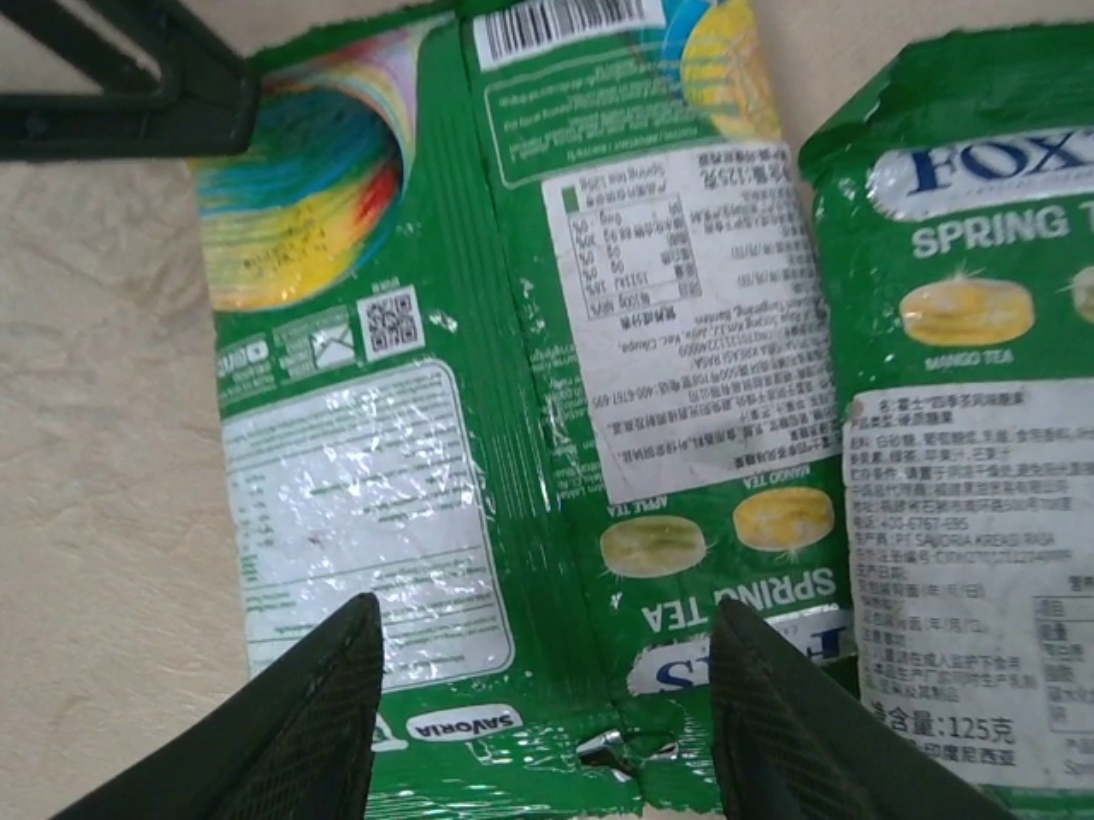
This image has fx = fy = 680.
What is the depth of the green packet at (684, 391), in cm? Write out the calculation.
True size ≈ 5.2 cm
Edges: (542, 422), (829, 360)
Apparent size = √((829 − 542)² + (422 − 360)²) = 294 px
Distance from the camera = focal length × true size ÷ apparent size = 680 × 5.2 ÷ 294 = 12.0 cm
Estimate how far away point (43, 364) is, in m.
0.17
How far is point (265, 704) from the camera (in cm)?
6.8
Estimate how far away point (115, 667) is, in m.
0.15
